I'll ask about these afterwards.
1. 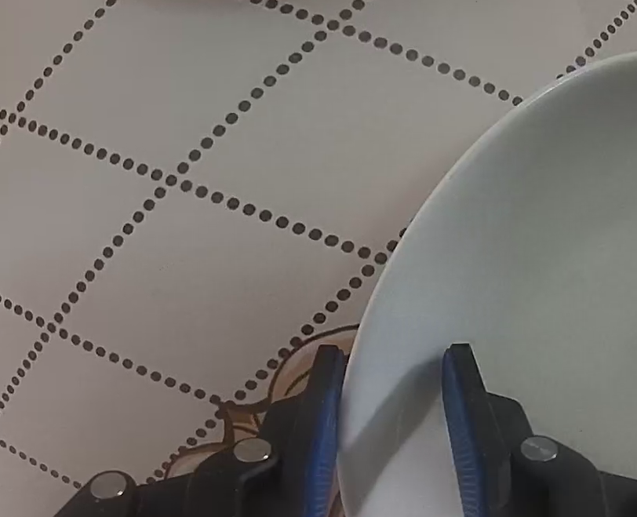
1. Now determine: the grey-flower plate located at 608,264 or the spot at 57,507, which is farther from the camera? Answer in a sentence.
Of the grey-flower plate located at 608,264 and the spot at 57,507, the more distant from the viewpoint is the spot at 57,507.
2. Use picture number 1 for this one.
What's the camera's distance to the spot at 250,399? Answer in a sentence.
The spot at 250,399 appears at a camera distance of 133 millimeters.
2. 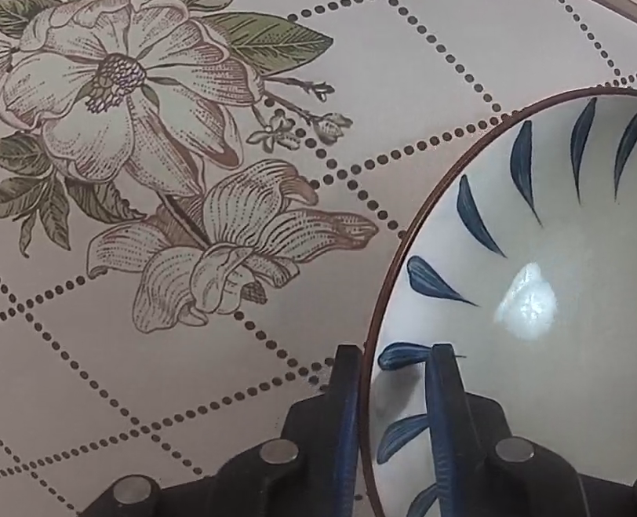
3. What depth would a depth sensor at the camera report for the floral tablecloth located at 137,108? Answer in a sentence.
Measured from the camera, the floral tablecloth located at 137,108 is 142 millimeters away.
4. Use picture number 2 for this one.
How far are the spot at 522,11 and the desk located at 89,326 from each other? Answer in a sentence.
The actual distance between the spot at 522,11 and the desk located at 89,326 is close to 189 millimeters.
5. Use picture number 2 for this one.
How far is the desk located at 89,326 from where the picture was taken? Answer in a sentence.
Relative to the camera, the desk located at 89,326 sits at a depth of 148 millimeters.
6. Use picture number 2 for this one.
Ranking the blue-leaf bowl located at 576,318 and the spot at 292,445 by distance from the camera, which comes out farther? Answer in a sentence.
Of the two, the blue-leaf bowl located at 576,318 and the spot at 292,445, the farther is the blue-leaf bowl located at 576,318.
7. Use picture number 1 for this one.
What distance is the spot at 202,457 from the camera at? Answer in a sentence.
The spot at 202,457 sits 136 millimeters from the camera.
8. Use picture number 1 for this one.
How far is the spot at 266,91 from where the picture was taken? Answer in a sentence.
The camera is separated from the spot at 266,91 by 122 millimeters.
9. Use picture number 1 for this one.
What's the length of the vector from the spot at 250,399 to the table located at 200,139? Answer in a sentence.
Taking depth into account, the spot at 250,399 and the table located at 200,139 are 73 millimeters apart.
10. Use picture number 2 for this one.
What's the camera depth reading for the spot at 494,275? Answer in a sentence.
The spot at 494,275 appears at a camera distance of 136 millimeters.
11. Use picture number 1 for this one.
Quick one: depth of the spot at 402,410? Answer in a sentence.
The spot at 402,410 has a depth from the camera of 107 millimeters.
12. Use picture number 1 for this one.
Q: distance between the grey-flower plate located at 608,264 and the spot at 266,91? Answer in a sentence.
Measured in 3D, the distance from the grey-flower plate located at 608,264 to the spot at 266,91 is 103 millimeters.
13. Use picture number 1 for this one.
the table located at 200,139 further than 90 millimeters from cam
Yes
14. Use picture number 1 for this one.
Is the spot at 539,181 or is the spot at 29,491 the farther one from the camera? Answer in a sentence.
Of the pair the spot at 539,181 and the spot at 29,491, the one farther out is the spot at 29,491.
